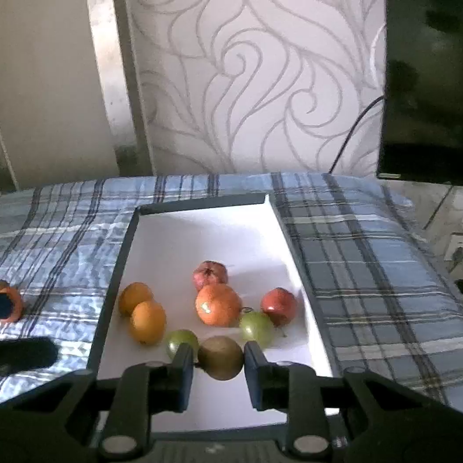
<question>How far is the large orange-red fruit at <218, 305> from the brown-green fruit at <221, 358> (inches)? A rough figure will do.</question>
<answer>Approximately 5 in.</answer>
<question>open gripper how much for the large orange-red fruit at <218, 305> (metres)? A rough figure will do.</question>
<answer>Approximately 0.04 m.</answer>
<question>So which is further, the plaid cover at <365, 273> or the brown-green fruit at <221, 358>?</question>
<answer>The plaid cover.</answer>
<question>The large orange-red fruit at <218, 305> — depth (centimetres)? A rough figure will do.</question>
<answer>Approximately 27 cm.</answer>
